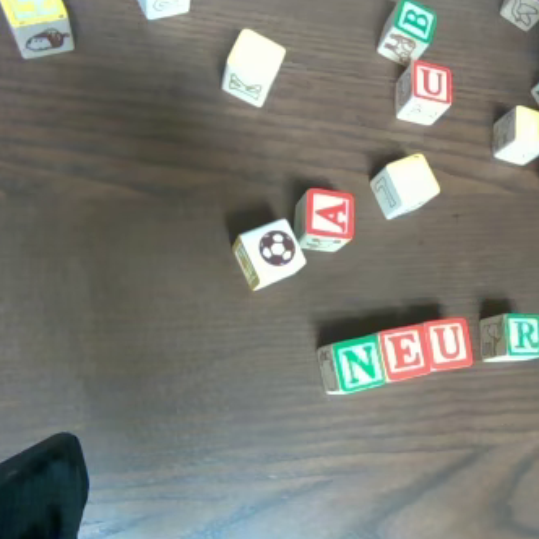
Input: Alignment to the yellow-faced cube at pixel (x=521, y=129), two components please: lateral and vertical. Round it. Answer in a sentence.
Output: The horizontal and vertical correction to target the yellow-faced cube at pixel (x=521, y=129) is 5 in right and 0 in up.
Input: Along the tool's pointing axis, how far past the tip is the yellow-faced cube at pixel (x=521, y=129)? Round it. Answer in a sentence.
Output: The approach depth from the fingertips to the yellow-faced cube at pixel (x=521, y=129) is about 13 in.
